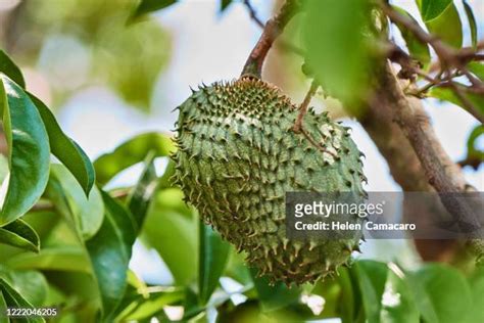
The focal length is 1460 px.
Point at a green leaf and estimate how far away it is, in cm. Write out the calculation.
Pixel: (66, 148)
Opposite edges: (31, 94), (91, 187)
Apparent size = sqrt((91 - 31)^2 + (187 - 94)^2) = 111 px
Physical size ≈ 8.3 cm
Depth = focal length * physical size / apparent size = 1460 * 8.3 / 111 = 109.2 cm
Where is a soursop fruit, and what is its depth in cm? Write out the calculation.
Pixel: (261, 174)
Opposite edges: (202, 88), (333, 272)
Apparent size = sqrt((333 - 202)^2 + (272 - 88)^2) = 226 px
Physical size ≈ 18.4 cm
Depth = focal length * physical size / apparent size = 1460 * 18.4 / 226 = 118.9 cm
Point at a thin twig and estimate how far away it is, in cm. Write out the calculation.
Pixel: (304, 106)
Opposite edges: (295, 132), (315, 80)
Apparent size = sqrt((315 - 295)^2 + (132 - 80)^2) = 56 px
Physical size ≈ 4.4 cm
Depth = focal length * physical size / apparent size = 1460 * 4.4 / 56 = 114.7 cm
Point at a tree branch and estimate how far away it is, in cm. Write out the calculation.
Pixel: (429, 151)
Opposite edges: (384, 65), (474, 231)
Apparent size = sqrt((474 - 384)^2 + (231 - 65)^2) = 189 px
Physical size ≈ 16.4 cm
Depth = focal length * physical size / apparent size = 1460 * 16.4 / 189 = 126.7 cm
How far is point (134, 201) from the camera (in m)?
1.401
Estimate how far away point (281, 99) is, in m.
1.236
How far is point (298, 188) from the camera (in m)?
1.180
